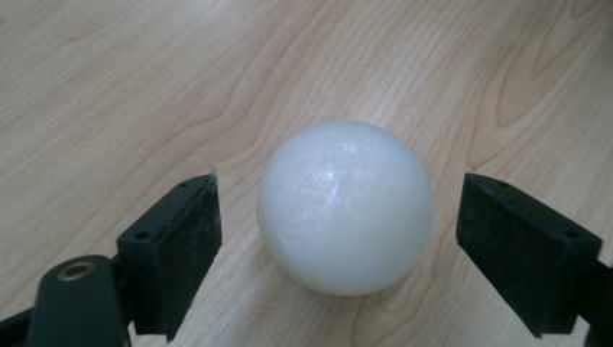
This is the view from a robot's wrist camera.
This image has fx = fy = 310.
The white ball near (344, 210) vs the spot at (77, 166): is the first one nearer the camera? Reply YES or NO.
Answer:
YES
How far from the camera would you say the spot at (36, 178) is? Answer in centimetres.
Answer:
16 cm
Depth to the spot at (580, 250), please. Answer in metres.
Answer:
0.06 m
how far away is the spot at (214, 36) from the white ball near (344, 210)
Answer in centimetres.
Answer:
14 cm
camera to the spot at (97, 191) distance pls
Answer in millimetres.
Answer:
152 mm
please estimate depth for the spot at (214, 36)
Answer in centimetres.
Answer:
18 cm
